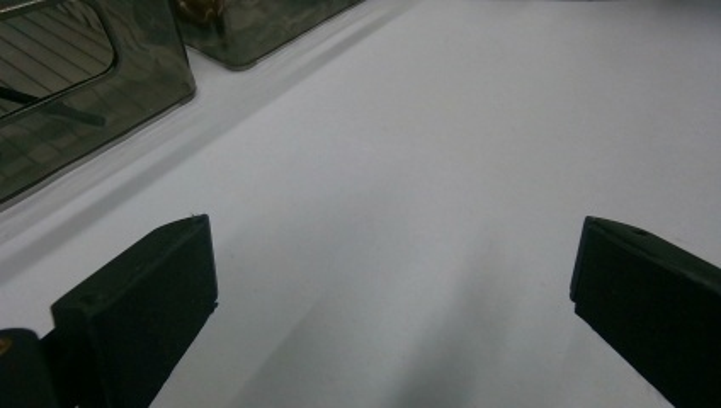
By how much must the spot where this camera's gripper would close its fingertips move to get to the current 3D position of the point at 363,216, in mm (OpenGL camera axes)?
(-9, 2, -41)

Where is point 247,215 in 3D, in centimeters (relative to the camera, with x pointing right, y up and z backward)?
(-4.6, -0.4, -15.1)

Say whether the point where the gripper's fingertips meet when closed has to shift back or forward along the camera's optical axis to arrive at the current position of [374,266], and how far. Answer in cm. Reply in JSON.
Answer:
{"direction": "forward", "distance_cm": 2.8}

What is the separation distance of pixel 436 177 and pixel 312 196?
5.8cm

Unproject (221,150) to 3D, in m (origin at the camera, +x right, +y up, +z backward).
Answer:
(-0.065, 0.025, -0.172)

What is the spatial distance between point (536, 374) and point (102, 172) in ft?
0.614

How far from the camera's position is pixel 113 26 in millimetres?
144

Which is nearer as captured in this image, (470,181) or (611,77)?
(470,181)

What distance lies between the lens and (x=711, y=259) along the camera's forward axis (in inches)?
6.06

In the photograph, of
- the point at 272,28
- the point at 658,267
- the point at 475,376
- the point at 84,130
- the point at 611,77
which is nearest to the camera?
the point at 658,267

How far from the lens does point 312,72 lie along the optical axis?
0.215 m

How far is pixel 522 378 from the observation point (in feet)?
0.393

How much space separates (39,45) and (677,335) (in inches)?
11.54

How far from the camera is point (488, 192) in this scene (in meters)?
0.168

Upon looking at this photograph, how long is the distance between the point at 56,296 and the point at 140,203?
0.043 meters

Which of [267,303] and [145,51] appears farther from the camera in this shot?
[145,51]

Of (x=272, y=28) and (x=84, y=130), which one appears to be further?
(x=272, y=28)

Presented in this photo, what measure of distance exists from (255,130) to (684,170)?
217 mm

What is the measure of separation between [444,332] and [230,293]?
3.00 inches

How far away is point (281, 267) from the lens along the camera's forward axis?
0.138 metres

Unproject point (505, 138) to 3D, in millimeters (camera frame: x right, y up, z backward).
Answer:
(75, 34, -192)

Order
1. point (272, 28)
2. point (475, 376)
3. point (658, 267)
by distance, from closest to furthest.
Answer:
point (658, 267)
point (475, 376)
point (272, 28)

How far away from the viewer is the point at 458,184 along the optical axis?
0.557 feet

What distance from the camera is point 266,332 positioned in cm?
12.3

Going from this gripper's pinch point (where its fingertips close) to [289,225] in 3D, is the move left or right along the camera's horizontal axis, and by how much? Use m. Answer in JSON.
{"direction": "left", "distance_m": 0.038}

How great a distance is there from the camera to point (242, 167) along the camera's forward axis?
0.166 m

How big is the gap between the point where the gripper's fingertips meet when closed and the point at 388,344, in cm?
4.1
